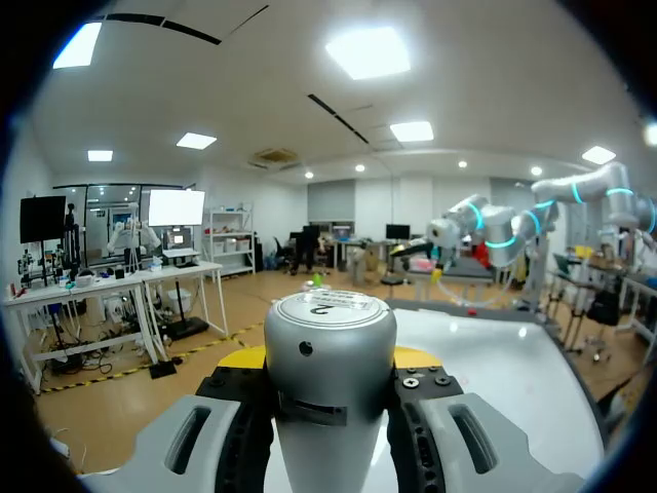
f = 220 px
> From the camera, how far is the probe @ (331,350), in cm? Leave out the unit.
6.3
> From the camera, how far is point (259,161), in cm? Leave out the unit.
433.9
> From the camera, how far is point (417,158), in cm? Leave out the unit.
379.9
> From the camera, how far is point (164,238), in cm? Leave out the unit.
166.7
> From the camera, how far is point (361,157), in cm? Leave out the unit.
406.6
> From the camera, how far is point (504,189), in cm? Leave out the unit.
386.8
